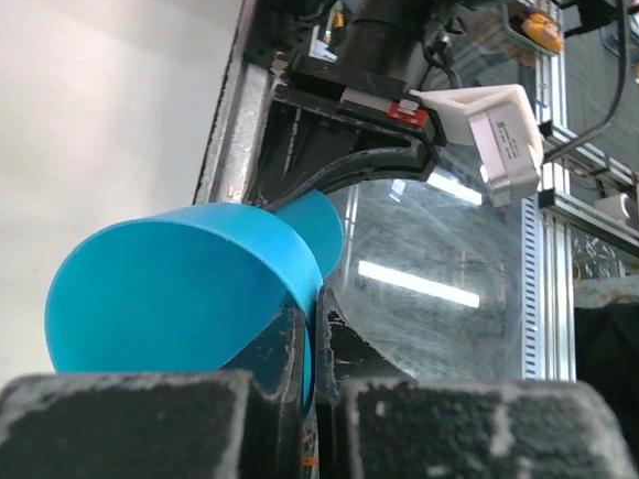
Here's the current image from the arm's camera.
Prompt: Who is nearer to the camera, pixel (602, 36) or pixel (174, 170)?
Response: pixel (174, 170)

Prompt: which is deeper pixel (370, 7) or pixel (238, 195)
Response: Probably pixel (238, 195).

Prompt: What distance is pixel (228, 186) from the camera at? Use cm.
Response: It's 41.1 cm away.

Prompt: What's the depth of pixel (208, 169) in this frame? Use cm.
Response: It's roughly 40.5 cm from the lens.

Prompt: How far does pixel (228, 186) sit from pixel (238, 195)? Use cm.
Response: The distance is about 1.2 cm.

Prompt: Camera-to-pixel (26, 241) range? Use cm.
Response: It's roughly 32.0 cm from the lens.

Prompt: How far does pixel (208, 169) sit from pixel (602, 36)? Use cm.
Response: It's about 348.7 cm.

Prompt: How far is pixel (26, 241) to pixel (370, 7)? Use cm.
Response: Just about 29.4 cm.

